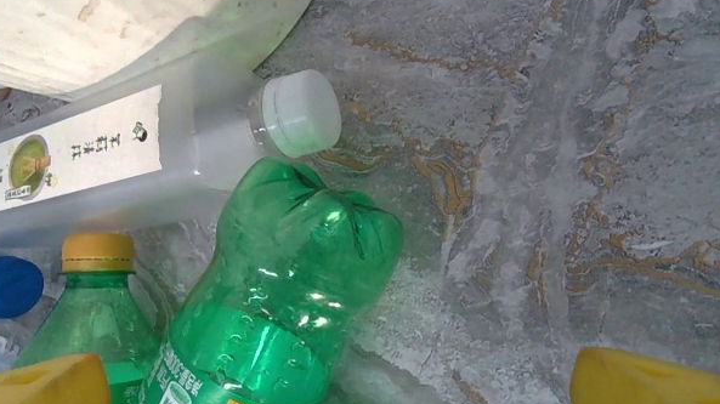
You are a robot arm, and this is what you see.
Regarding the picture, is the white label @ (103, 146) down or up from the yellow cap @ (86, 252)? Up
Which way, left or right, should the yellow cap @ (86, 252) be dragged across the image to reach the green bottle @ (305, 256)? Right
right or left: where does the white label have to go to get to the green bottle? Right
